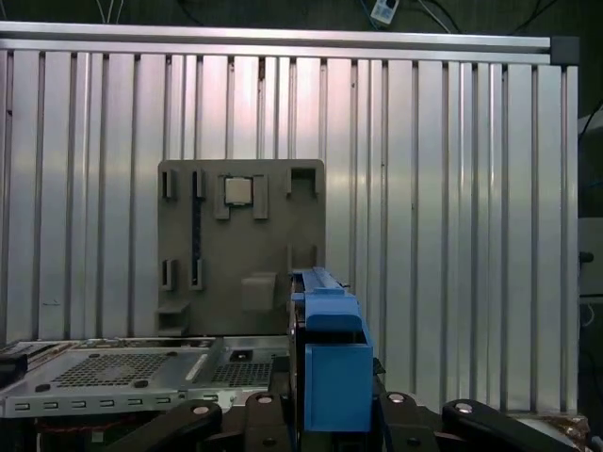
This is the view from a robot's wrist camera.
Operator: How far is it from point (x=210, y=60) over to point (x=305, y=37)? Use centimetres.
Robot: Just about 12.7cm.
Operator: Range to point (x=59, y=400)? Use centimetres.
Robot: 29.3cm, roughly.
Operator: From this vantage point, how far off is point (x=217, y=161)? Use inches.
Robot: That's 18.4in.
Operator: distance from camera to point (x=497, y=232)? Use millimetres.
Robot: The camera is 484mm from point (x=497, y=232).
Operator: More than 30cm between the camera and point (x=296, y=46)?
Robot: Yep.
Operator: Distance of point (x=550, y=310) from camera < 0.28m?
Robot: Nope.
